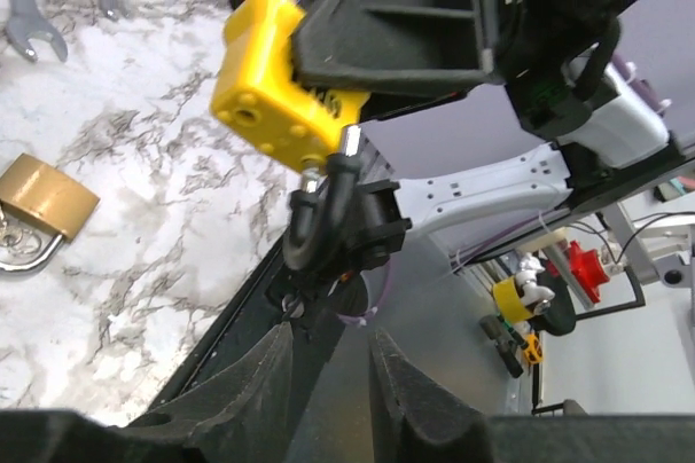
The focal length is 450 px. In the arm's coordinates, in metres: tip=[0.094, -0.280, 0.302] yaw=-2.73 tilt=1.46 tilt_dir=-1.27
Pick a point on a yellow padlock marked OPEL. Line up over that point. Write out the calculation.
Yellow padlock marked OPEL: pixel (294, 123)
Spot straight below the gripper: (71, 451)
Error right in the picture ≈ -0.041 m (as if seen from straight overhead; perspective puts the point's pixel right of the landing spot)
Error up in the picture ≈ 0.045 m
Picture right, in the arm's axes = (cos(yaw), sin(yaw)) = (cos(-2.73), sin(-2.73)) = (-0.916, -0.400)
Picture up, in the arm's axes = (-sin(yaw), cos(yaw)) = (0.400, -0.916)
Move = error right × picture right + error up × picture up = -0.041 × (-0.916, -0.400) + 0.045 × (0.400, -0.916) = (0.056, -0.025) m
Goal = tip + move = (0.094, -0.280) + (0.056, -0.025) = (0.150, -0.305) m
Distance to move = √(0.056² + (-0.025)²) = 0.061 m
Lined up already (within 0.02 m)? 0.061 ≥ 0.02, so no
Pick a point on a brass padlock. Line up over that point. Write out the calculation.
Brass padlock: pixel (37, 194)
Spot straight below the gripper: (71, 451)
Error right in the picture ≈ -0.086 m
Error up in the picture ≈ 0.183 m
Picture right, in the arm's axes = (cos(yaw), sin(yaw)) = (cos(-2.73), sin(-2.73)) = (-0.916, -0.400)
Picture up, in the arm's axes = (-sin(yaw), cos(yaw)) = (0.400, -0.916)
Move = error right × picture right + error up × picture up = -0.086 × (-0.916, -0.400) + 0.183 × (0.400, -0.916) = (0.152, -0.133) m
Goal = tip + move = (0.094, -0.280) + (0.152, -0.133) = (0.246, -0.413) m
Distance to move = √(0.152² + (-0.133)²) = 0.202 m
Lined up already (within 0.02 m)? 0.202 ≥ 0.02, so no
